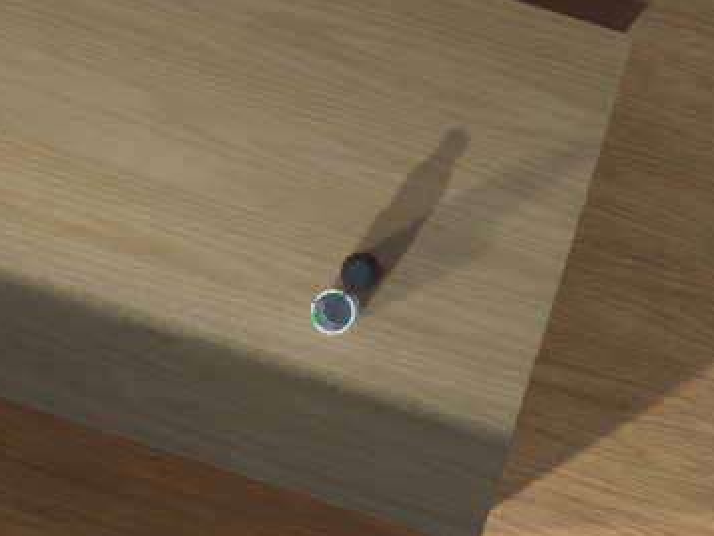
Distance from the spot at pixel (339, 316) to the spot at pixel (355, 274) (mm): 152
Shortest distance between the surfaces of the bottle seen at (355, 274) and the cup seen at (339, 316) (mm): 9
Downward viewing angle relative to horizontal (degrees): 84
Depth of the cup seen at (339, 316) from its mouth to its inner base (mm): 89
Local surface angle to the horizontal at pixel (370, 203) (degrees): 0
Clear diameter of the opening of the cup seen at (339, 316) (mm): 52
